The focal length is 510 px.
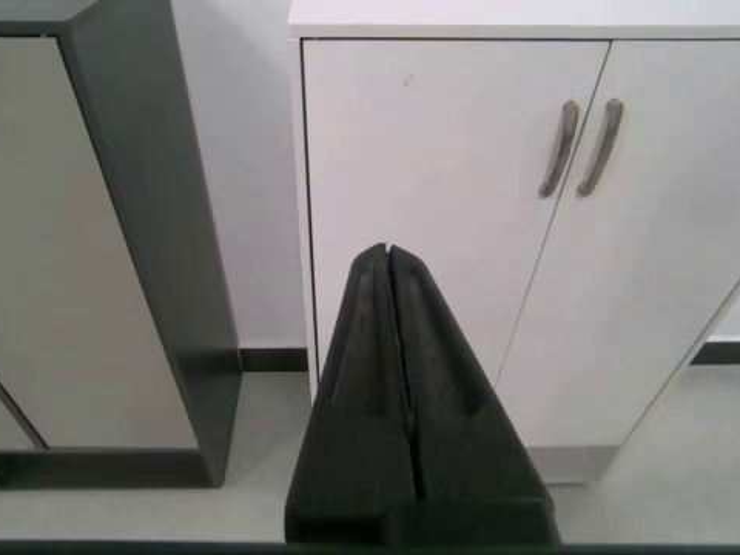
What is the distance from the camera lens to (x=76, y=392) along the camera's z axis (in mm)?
690

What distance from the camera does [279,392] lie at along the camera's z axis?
1.047 metres

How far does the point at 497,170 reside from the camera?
0.484 meters

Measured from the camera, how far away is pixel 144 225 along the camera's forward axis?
1.817ft

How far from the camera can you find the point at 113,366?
0.655 m

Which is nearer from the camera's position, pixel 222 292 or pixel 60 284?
pixel 60 284

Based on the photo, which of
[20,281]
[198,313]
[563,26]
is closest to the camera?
[563,26]

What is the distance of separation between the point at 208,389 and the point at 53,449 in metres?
0.270

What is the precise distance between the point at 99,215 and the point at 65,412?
1.271 feet

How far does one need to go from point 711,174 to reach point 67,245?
26.24 inches

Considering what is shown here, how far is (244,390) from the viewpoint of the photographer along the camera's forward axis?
1.044 m

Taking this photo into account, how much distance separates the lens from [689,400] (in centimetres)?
107.5

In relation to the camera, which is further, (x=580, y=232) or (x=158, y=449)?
(x=158, y=449)

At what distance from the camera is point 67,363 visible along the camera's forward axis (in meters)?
0.650

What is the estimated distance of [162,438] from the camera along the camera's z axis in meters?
0.770

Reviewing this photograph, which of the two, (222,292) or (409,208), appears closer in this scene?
(409,208)

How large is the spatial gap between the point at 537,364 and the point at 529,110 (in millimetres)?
369

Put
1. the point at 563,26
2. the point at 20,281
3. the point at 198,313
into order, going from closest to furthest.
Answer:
the point at 563,26 < the point at 20,281 < the point at 198,313

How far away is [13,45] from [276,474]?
2.551 ft

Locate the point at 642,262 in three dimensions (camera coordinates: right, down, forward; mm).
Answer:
(305, -16, 575)

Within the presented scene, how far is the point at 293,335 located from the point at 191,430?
31.7 cm

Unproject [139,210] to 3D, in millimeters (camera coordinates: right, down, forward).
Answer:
(-256, -74, 544)

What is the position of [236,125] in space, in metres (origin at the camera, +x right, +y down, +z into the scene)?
(-0.196, -0.223, 0.729)
